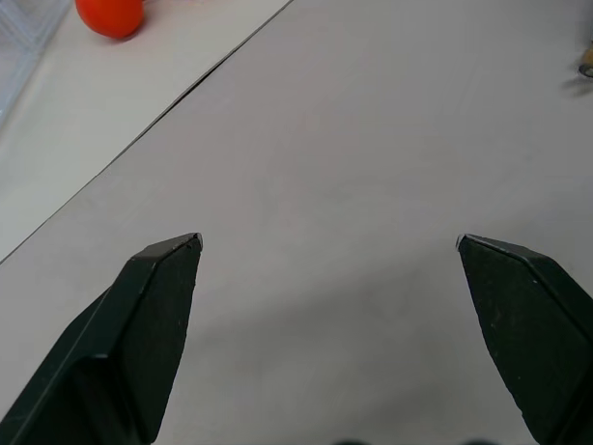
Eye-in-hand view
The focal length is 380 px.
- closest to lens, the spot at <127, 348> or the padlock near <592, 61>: the spot at <127, 348>
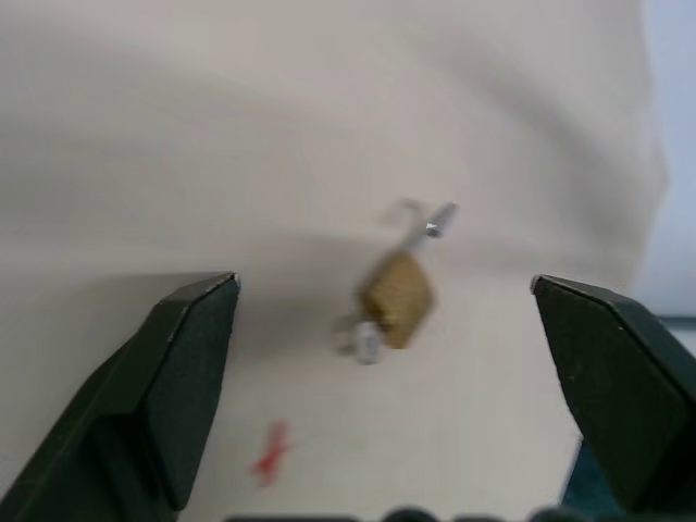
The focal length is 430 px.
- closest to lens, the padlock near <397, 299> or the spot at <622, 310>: the spot at <622, 310>
